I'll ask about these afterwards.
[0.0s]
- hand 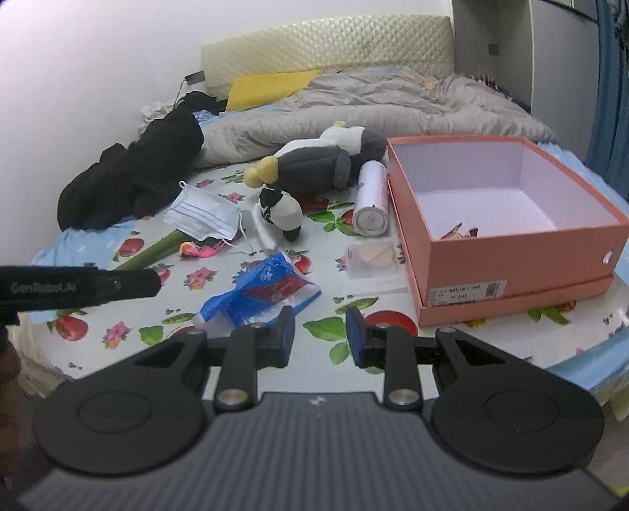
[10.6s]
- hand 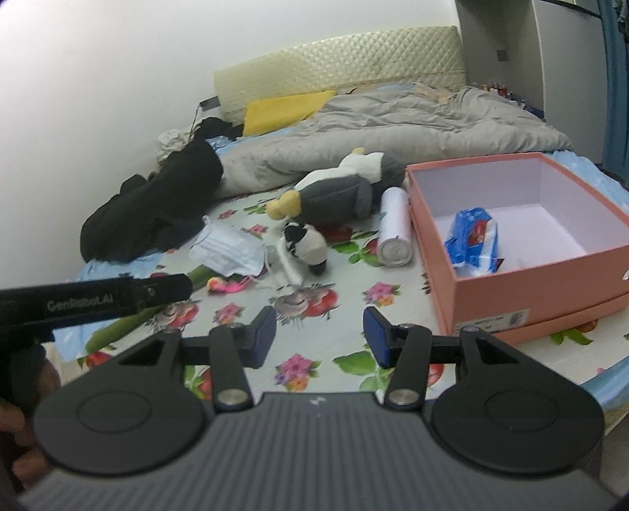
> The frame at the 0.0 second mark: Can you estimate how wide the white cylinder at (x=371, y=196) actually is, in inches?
2.2in, roughly.
